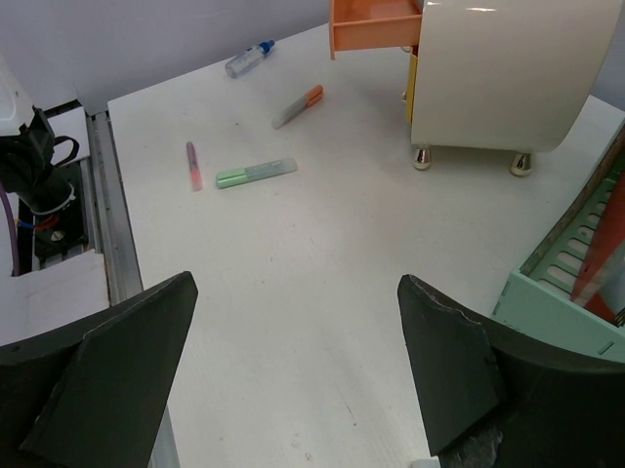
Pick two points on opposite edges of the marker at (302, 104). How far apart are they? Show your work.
Physical size: about 11.0 cm
Edge pixels: (272, 125), (323, 90)
Size in the image = sqrt((323 - 272)^2 + (125 - 90)^2) = 62 px
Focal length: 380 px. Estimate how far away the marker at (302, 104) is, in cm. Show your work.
Depth = focal length * physical size / size in the image = 380 * 11.0 / 62 = 67.4 cm
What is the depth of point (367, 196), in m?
0.509
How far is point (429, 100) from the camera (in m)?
0.408
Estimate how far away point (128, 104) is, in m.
0.761
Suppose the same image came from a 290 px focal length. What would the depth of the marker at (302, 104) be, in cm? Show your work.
Depth = focal length * physical size / size in the image = 290 * 11.0 / 62 = 51.5 cm
